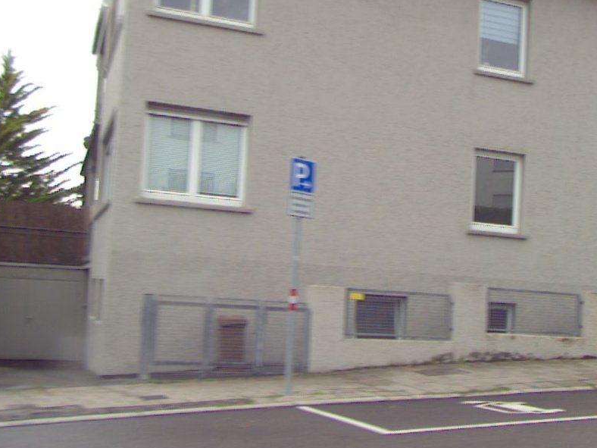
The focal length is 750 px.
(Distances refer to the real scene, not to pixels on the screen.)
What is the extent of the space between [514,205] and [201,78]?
260 inches

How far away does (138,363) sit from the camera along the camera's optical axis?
1075 centimetres

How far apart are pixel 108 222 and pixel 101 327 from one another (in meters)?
1.63

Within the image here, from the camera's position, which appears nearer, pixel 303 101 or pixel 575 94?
pixel 303 101

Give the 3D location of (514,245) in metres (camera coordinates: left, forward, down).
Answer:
(-4.24, 14.66, 0.40)

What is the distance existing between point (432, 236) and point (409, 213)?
0.67 metres

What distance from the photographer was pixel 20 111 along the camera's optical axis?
28.7m

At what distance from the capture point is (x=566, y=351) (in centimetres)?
1385

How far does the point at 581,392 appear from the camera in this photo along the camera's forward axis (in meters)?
9.89

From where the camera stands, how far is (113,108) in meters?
12.2

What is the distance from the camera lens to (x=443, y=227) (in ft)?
46.5

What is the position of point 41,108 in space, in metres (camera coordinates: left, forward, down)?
(9.90, 28.96, -4.29)

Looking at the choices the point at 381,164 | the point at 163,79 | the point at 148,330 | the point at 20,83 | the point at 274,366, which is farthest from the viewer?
the point at 20,83

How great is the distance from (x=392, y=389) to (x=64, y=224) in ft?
41.1

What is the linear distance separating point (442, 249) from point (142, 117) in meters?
6.00

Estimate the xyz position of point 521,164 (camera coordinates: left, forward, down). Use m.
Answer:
(-4.43, 14.83, -1.12)

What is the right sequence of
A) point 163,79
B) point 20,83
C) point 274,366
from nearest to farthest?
point 274,366
point 163,79
point 20,83

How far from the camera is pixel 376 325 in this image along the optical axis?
493 inches

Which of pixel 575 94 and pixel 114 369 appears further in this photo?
pixel 575 94

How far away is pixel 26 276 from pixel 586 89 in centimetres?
1400

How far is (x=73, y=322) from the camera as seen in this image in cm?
1948

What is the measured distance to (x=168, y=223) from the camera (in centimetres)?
1246

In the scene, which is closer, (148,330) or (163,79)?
(148,330)
